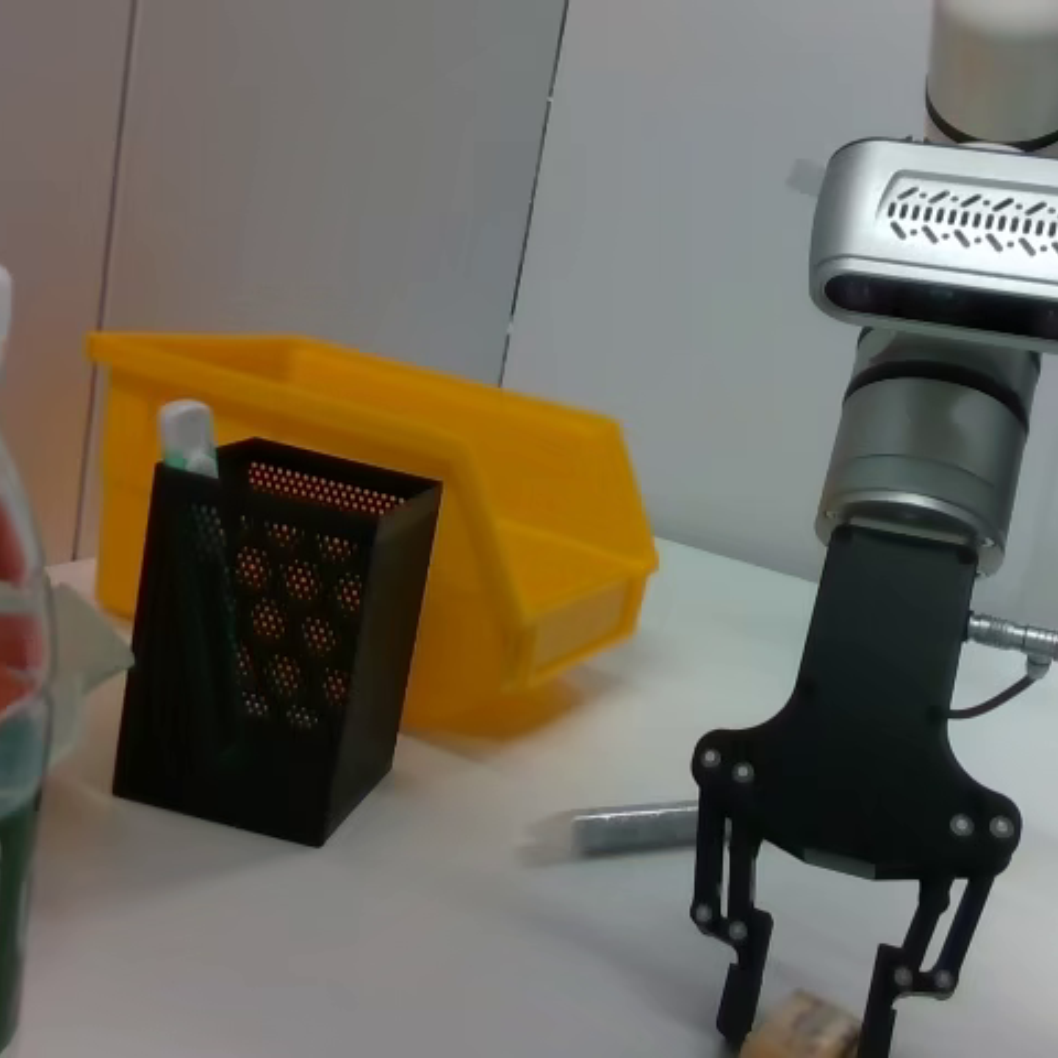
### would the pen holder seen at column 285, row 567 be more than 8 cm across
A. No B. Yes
B

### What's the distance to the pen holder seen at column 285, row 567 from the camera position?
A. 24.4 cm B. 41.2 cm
B

